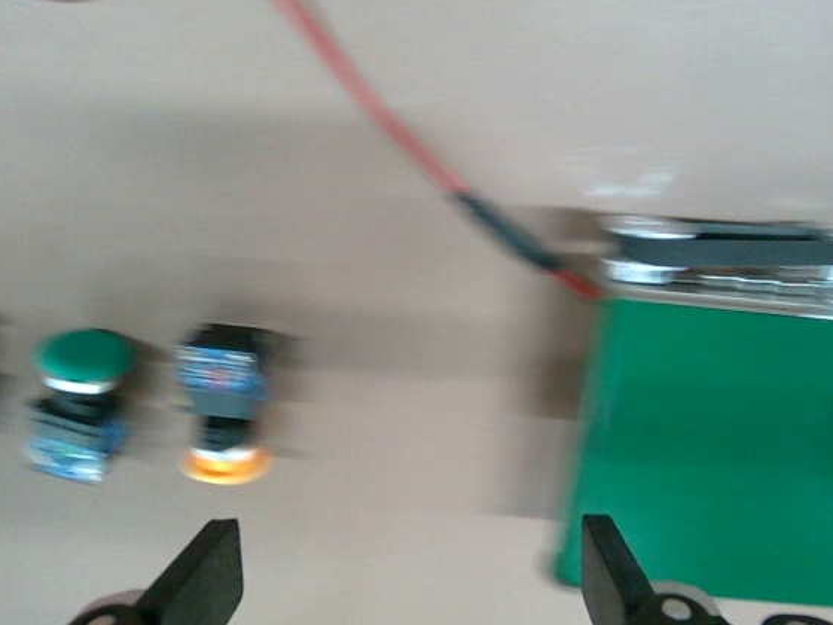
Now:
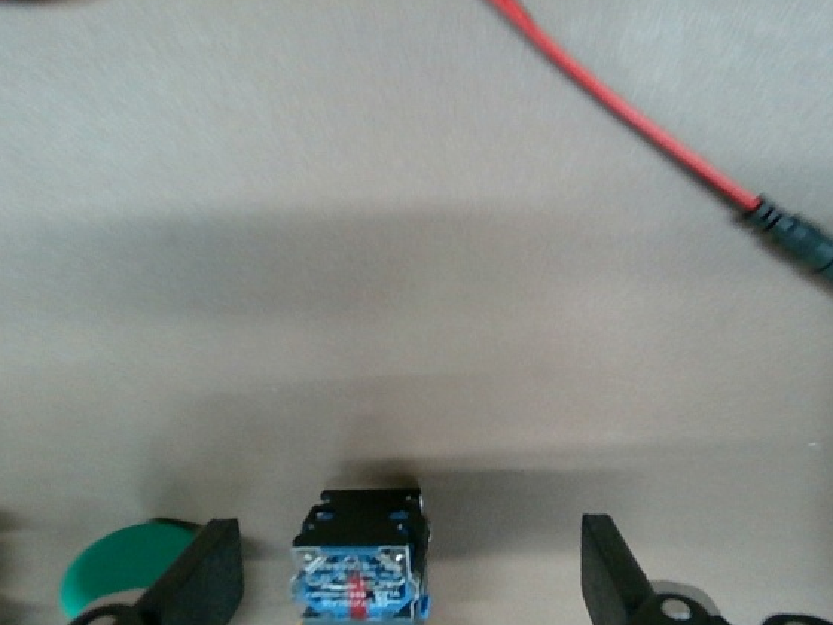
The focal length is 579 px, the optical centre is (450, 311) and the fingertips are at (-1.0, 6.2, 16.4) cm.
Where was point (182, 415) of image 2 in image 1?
[119, 264]
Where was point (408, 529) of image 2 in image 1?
[258, 347]
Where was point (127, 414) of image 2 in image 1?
[82, 258]
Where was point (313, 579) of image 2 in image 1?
[191, 365]
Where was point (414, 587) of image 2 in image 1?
[258, 378]
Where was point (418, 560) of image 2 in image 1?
[261, 366]
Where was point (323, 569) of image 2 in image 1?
[198, 360]
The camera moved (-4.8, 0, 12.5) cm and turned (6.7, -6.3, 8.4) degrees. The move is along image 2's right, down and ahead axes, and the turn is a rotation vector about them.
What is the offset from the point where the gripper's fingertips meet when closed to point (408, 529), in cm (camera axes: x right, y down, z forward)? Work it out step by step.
In image 1: (258, 347)
Lens distortion: small
With the camera's turn undone = (258, 347) rotated by (-6.7, 6.3, -8.4) degrees = (336, 436)
Parallax in y = 436 - 529 = -93 px
Pixels from centre = 436 - 311 = 125 px
Depth = (focal length * move down - pixels from centre * move ahead) / parallax = (579 * 0 - 125 * 12.5) / (-93) = (0 - 1562.5) / (-93) = -1562.5 / (-93) = 16.8 cm
Right of the camera = (x - centre x) * depth / focal length = (408 - 450) * 16.8 / 579 = -1.2 cm
Down from the camera = (y - centre y) * depth / focal length = (529 - 311) * 16.8 / 579 = 6.3 cm
Offset = (right, down, depth) - fingertips = (-1.2, 6.3, 16.8) - (-1.0, 6.2, 16.4) = (-0.2, 0.1, 0.4) cm
Between the fingers? yes
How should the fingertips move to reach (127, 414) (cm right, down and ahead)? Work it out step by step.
In image 1: (82, 258)
Lens distortion: small
With the camera's turn undone = (82, 258) rotated by (-6.7, 6.3, -8.4) degrees = (167, 373)
Parallax in y = 373 - 414 = -41 px
Pixels from centre = 373 - 311 = 62 px
Depth = (focal length * move down - pixels from centre * move ahead) / parallax = (579 * 0 - 62 * 12.5) / (-41) = (0 - 775) / (-41) = -775 / (-41) = 18.9 cm
Right of the camera: about -10.7 cm
Down from the camera: about 3.4 cm
Offset = (right, down, depth) - fingertips = (-10.7, 3.4, 18.9) - (-1.0, 6.2, 16.4) = (-9.7, -2.8, 2.5) cm
Between the fingers? no
